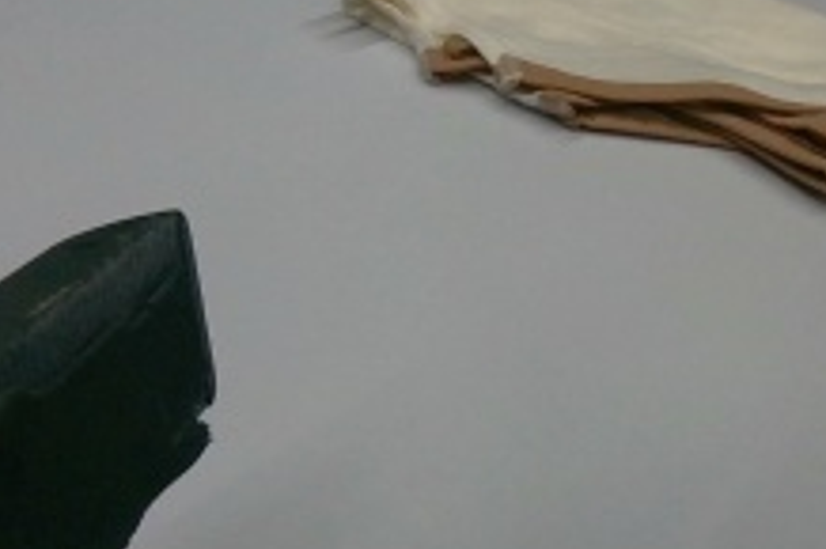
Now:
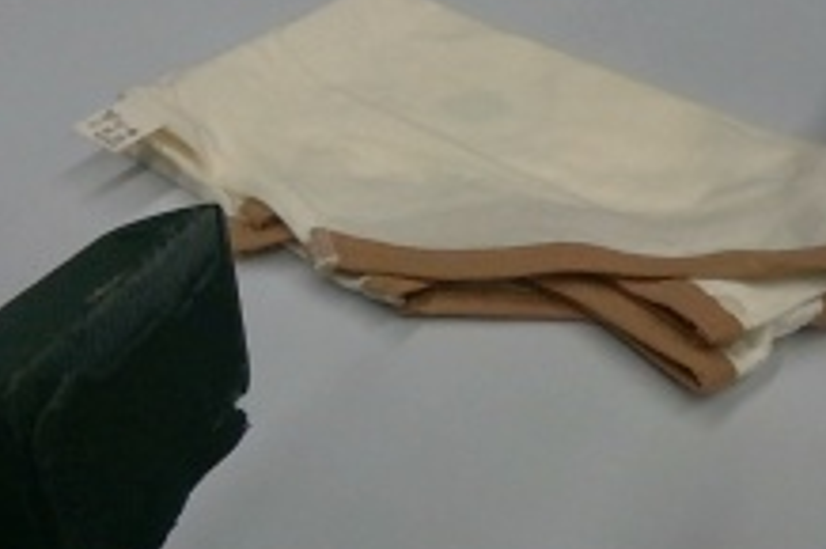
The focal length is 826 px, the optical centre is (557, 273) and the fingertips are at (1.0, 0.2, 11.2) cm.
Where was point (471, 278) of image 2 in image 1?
[633, 101]
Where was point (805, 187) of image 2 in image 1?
out of view
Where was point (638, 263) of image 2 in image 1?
[781, 103]
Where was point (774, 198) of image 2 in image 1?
out of view
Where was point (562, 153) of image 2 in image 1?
[718, 41]
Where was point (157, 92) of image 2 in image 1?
out of view
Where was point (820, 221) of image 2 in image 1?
out of view
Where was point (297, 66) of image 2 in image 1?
out of view
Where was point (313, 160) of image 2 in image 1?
[503, 24]
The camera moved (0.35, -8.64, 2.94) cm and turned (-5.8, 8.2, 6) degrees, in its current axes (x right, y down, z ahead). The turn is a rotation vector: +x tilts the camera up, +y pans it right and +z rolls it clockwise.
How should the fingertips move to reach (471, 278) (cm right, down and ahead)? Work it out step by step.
Match in image 1: (633, 101)
Lens distortion: small
With the camera's turn undone = (633, 101) rotated by (5.8, -8.2, -6) degrees = (492, 11)
Disparity in y = 11 - 278 = -267 px
Pixels from centre = 11 - 273 = -262 px
Depth = (focal length * move down - pixels from centre * move ahead) / disparity = (826 * (-8.64) - (-262) * 2.94) / (-267) = (-7136.64 - (-770.28)) / (-267) = -6366.36 / (-267) = 23.8 cm
Right of the camera = (x - centre x) * depth / focal length = (471 - 557) * 23.8 / 826 = -2.5 cm
Down from the camera = (y - centre y) * depth / focal length = (278 - 273) * 23.8 / 826 = 0.1 cm
Offset = (right, down, depth) - fingertips = (-2.5, 0.1, 23.8) - (1.0, 0.2, 11.2) = (-3.5, -0.1, 12.6) cm
Between the fingers? no
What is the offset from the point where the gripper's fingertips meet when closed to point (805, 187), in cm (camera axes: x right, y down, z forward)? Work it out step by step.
Match in image 1: out of view, so can't triangulate
Estimated depth ≈ 27.8 cm
Right of the camera = (x - centre x) * depth / focal length = (805 - 557) * 27.8 / 826 = 8.3 cm
Down from the camera = (y - centre y) * depth / focal length = (187 - 273) * 27.8 / 826 = -2.9 cm
Offset = (right, down, depth) - fingertips = (8.3, -2.9, 27.8) - (1.0, 0.2, 11.2) = (7.3, -3.1, 16.6) cm
Between the fingers? no
